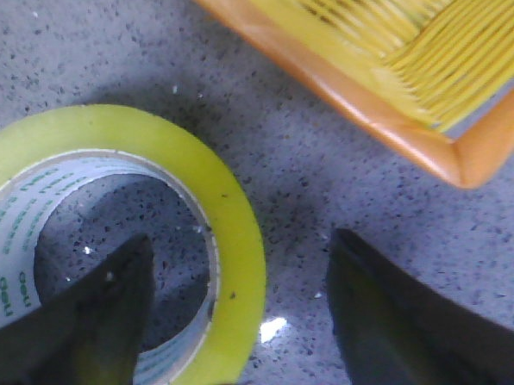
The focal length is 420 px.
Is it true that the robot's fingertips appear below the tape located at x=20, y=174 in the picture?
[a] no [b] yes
[b]
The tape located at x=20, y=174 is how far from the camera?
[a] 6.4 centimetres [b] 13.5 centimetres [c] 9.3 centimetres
[b]
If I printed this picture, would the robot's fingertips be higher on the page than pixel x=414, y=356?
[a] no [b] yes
[b]
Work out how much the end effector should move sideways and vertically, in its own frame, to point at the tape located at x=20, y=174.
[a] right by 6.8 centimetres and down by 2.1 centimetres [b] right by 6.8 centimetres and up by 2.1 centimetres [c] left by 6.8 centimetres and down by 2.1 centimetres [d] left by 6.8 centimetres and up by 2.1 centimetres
[d]
